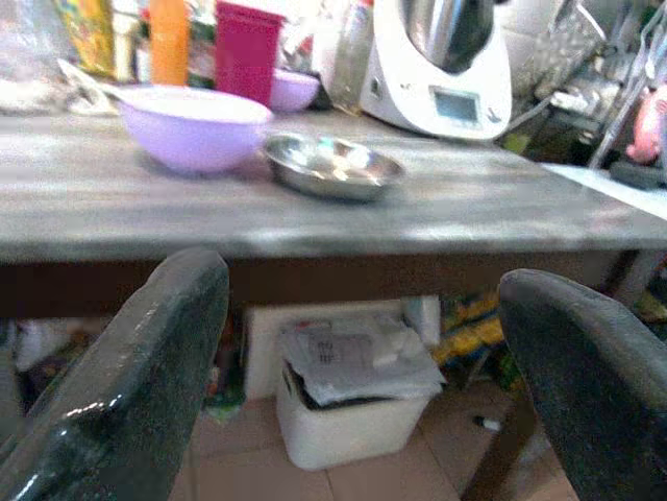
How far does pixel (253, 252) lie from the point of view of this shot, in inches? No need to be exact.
12 in
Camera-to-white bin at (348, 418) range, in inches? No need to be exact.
33 in
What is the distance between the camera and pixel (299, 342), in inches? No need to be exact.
35 in
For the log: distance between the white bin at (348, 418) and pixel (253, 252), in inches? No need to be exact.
25 in
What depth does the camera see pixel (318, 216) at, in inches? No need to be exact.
15 in
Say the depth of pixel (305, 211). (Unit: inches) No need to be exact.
15 in
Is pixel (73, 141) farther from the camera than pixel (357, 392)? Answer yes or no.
No
